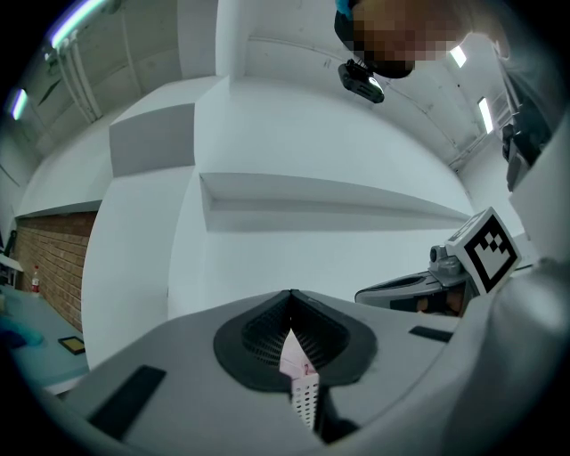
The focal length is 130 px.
<question>The surface at (273, 284) and the surface at (166, 184): which is further from the camera? Reply in plain English.</question>
<answer>The surface at (273, 284) is farther.</answer>
<question>The surface at (394, 222) and the surface at (306, 171): which is further from the camera? Reply in plain English.</question>
<answer>The surface at (394, 222) is farther.</answer>
<question>For this image, determine the depth of the surface at (282, 153). Reply in plain English.</question>
<answer>18.9 inches.</answer>
<question>Measure the straight-line distance from the surface at (273, 284) to the surface at (166, 184). Reply in plain English.</question>
<answer>Looks like 18.7 inches.</answer>
<question>What's the depth of the surface at (266, 250) in this frame? Reply in plain English.</question>
<answer>19.4 inches or so.</answer>
<question>Give an estimate of the distance between the surface at (282, 153) and the surface at (355, 281). Reply in plain English.</question>
<answer>roughly 23.7 inches</answer>
